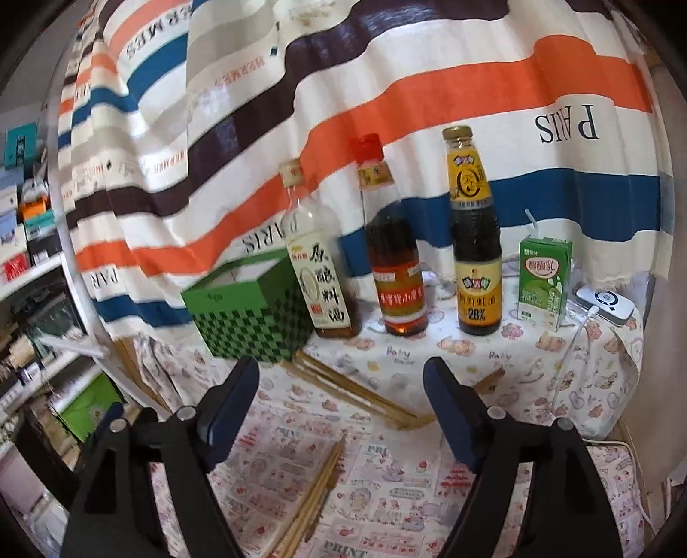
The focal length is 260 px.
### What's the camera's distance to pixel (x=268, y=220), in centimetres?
~42.8 cm

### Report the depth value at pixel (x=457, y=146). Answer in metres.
~0.221 m

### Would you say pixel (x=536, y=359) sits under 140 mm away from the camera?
No

